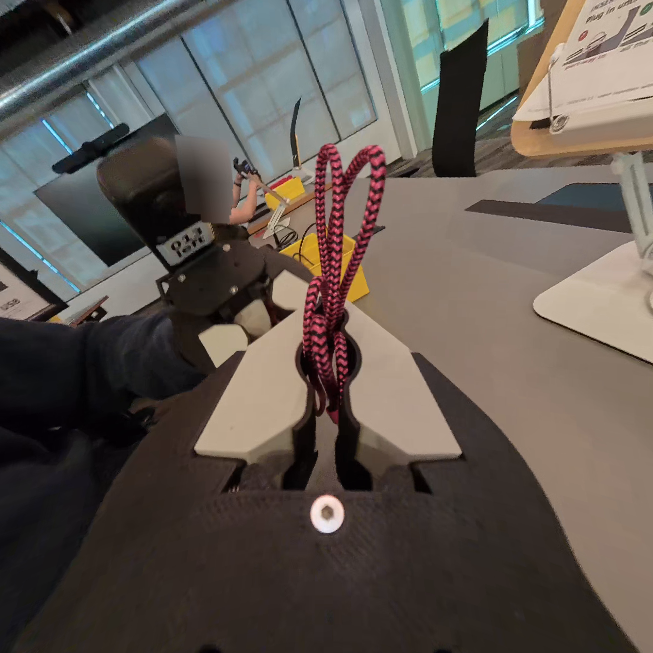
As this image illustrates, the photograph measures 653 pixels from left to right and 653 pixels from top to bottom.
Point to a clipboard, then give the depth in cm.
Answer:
(583, 106), 20.4 cm

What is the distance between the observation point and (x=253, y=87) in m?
4.14

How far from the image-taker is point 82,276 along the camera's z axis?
14.806ft

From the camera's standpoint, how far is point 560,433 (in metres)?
0.21

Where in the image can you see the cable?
(339, 219)

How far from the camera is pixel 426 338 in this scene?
1.173 ft

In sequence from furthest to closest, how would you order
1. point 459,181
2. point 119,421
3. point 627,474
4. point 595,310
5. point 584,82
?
point 459,181 > point 119,421 > point 595,310 > point 584,82 > point 627,474

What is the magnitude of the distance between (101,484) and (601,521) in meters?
0.46

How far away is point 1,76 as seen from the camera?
3.01m

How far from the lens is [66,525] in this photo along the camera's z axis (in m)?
0.26

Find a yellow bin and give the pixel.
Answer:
(313, 254)

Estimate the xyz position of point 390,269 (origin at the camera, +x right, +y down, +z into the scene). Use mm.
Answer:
(128, -114, 550)

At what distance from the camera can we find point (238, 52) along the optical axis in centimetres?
392.0

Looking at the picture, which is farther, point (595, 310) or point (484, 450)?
point (595, 310)

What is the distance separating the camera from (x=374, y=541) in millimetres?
46

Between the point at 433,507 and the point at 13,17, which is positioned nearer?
the point at 433,507

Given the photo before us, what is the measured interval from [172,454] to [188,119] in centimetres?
551.4

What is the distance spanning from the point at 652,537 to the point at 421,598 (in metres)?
0.22

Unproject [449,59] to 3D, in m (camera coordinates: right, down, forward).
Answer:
(0.481, -1.044, 1.069)

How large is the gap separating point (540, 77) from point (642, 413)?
304 millimetres
